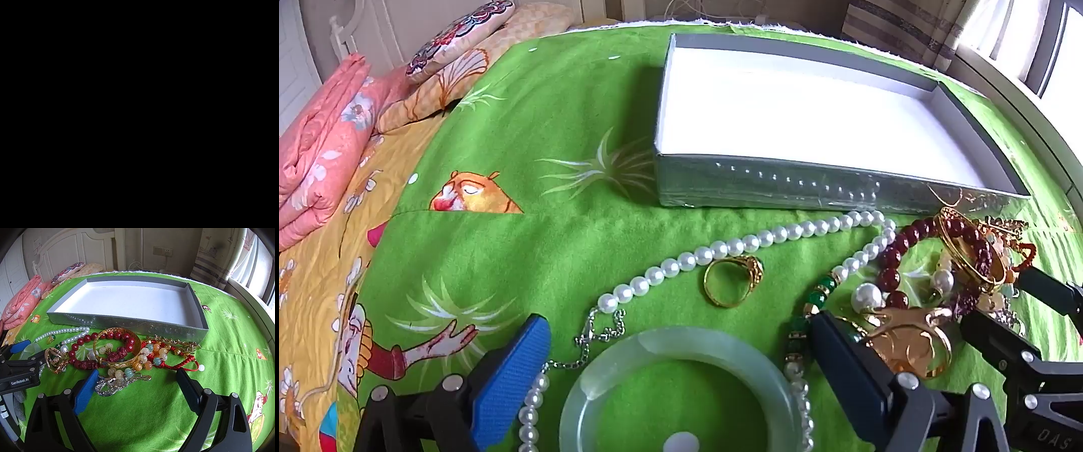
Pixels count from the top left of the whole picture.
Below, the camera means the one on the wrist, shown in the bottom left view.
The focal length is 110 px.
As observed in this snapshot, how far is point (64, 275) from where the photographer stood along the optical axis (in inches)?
23.33

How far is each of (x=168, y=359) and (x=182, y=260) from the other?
3.391 ft

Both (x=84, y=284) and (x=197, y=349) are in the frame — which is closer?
(x=197, y=349)

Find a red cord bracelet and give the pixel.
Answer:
(171, 364)

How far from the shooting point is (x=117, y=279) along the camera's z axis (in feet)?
0.807

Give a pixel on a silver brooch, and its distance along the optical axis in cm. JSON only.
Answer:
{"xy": [118, 383], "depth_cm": 9.8}

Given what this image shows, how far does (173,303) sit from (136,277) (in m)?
0.120

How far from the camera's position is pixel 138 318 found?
12.8 cm

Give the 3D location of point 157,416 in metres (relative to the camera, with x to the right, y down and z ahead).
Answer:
(0.020, 0.076, 0.088)

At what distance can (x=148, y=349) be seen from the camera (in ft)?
0.394

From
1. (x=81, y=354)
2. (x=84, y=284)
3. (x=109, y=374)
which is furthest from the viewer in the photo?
(x=84, y=284)

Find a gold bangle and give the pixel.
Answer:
[118, 364]

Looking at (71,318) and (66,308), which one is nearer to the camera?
(71,318)

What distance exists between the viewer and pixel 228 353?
0.127 meters

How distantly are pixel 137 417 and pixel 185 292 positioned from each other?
266 mm

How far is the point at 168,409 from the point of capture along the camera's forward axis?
0.092 metres

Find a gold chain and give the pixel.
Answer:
(173, 342)

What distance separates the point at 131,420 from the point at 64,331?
0.174m

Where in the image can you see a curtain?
(223, 254)

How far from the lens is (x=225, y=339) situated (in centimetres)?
14.5

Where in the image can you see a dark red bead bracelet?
(110, 336)

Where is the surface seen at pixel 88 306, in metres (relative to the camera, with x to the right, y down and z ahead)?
(-0.106, -0.075, 0.199)

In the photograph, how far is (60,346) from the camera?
13.8cm
